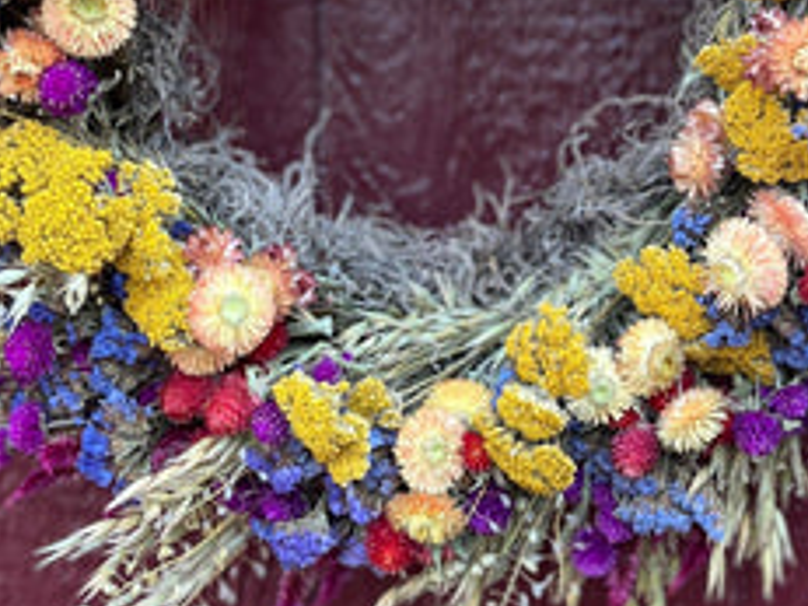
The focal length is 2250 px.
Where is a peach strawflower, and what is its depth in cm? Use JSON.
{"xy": [89, 19], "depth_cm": 84.5}
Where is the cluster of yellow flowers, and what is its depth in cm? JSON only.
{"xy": [57, 201], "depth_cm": 83.7}
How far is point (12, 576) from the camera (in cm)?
103.4
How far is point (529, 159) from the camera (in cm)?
103.2
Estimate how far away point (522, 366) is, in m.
0.861
